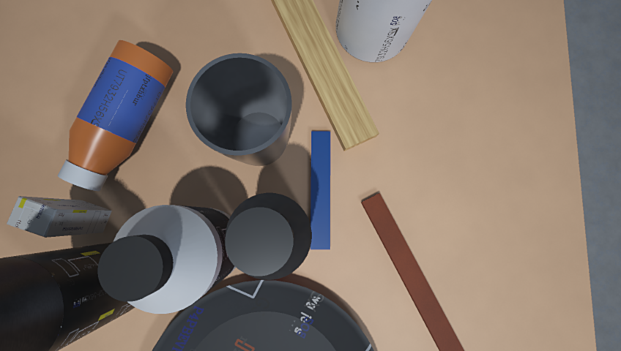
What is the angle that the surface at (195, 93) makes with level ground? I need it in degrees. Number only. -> 87
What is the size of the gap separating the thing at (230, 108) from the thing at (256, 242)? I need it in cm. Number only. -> 2.4
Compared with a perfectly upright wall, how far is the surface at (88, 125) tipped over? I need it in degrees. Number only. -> 88
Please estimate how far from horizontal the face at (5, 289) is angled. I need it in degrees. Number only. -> 64
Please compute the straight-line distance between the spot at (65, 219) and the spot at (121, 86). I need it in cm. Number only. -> 10.1
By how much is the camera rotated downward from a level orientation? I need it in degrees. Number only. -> 83
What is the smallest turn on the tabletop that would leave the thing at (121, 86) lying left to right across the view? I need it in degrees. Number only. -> 66
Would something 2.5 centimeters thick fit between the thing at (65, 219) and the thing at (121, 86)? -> Nope
